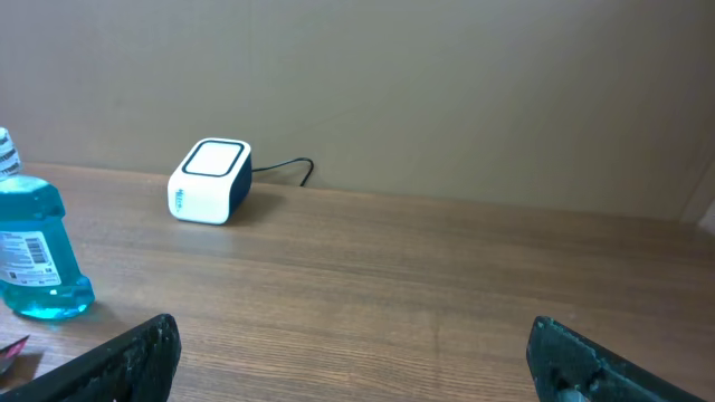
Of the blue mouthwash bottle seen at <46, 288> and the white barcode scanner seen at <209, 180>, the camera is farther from the white barcode scanner.
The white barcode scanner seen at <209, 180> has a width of 11.1 cm.
